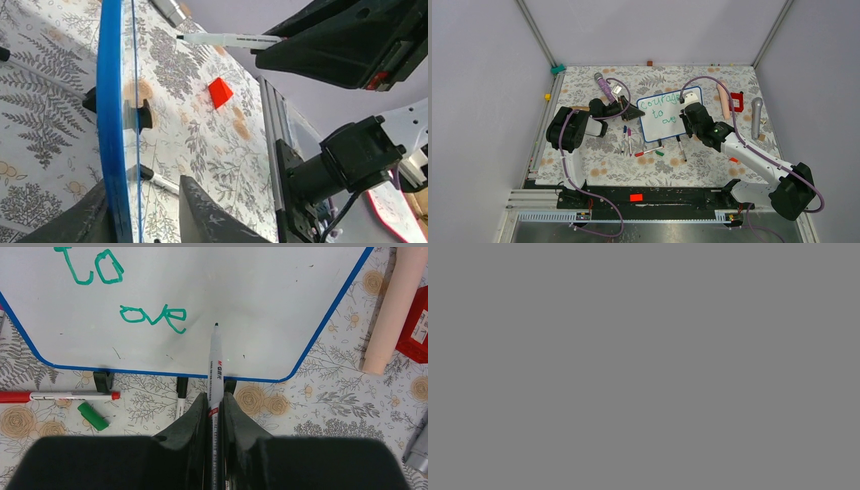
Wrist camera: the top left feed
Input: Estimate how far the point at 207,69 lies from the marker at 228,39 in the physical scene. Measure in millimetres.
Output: Around 359mm.
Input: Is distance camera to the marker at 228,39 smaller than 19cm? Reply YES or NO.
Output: NO
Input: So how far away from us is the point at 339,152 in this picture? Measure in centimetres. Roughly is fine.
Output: I'd estimate 55cm.
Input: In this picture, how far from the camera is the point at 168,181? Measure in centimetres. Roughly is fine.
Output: About 37cm from the camera.
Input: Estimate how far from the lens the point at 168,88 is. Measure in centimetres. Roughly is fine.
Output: Maybe 51cm.
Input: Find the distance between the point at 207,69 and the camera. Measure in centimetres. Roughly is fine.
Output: Approximately 65cm.
